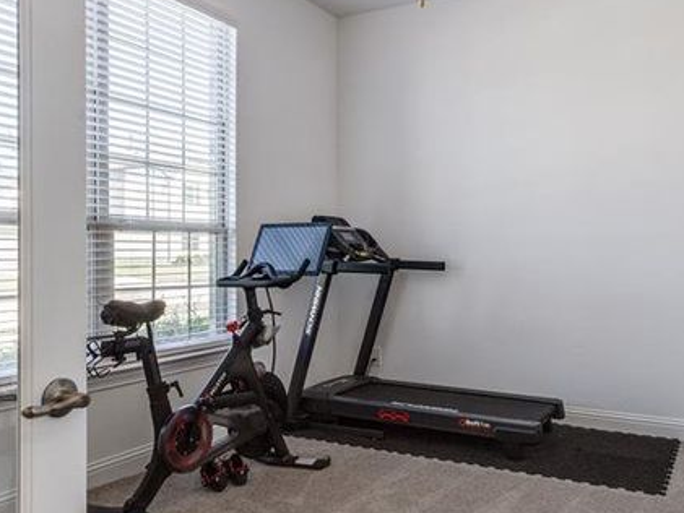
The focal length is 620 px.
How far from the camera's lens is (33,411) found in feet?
3.67

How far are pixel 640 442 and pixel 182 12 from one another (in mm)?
3773

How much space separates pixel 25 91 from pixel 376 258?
319 cm

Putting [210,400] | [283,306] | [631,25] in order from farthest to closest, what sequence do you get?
[283,306] → [631,25] → [210,400]

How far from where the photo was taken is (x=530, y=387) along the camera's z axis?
420 cm

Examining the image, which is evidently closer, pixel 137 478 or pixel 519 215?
pixel 137 478

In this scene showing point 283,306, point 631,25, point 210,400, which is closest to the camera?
point 210,400

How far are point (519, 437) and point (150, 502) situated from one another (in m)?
1.90

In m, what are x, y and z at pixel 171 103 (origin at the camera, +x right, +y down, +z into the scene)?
(-0.96, -0.89, 3.77)

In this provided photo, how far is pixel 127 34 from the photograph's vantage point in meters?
3.53

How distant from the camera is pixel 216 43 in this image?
406 cm

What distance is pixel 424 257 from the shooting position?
4.67 m

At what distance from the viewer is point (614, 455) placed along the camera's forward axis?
3.38 meters

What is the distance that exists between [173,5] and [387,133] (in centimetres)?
180

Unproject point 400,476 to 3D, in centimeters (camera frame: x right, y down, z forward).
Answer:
(32, 116, 323)

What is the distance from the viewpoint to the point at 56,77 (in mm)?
1164

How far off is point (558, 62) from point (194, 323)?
2.94 metres

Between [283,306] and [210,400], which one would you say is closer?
[210,400]

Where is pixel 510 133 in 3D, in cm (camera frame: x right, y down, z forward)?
(122, -87, 429)

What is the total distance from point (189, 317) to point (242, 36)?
1.86 metres

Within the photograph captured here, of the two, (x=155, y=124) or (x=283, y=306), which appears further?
(x=283, y=306)

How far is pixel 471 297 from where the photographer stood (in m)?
4.44

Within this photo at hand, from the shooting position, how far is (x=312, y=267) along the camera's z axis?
147 inches
